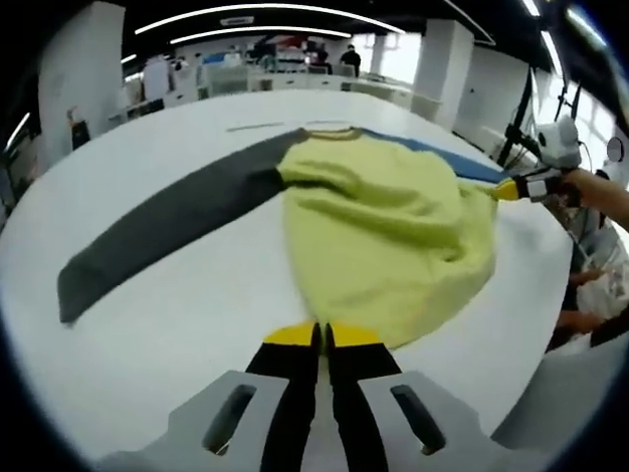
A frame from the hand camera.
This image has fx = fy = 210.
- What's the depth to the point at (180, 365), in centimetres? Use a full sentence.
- Looking through the camera, the point at (180, 365) is about 9.6 centimetres away.
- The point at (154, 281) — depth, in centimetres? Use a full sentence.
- Seen from the camera, the point at (154, 281) lies at a depth of 13.5 centimetres.
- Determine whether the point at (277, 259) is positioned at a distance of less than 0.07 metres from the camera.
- Nope
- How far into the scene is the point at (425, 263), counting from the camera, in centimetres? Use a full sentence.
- From the lens, the point at (425, 263) is about 15.9 centimetres away.
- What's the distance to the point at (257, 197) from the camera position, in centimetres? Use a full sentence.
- The camera is separated from the point at (257, 197) by 21.7 centimetres.
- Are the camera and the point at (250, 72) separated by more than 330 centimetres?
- Nope
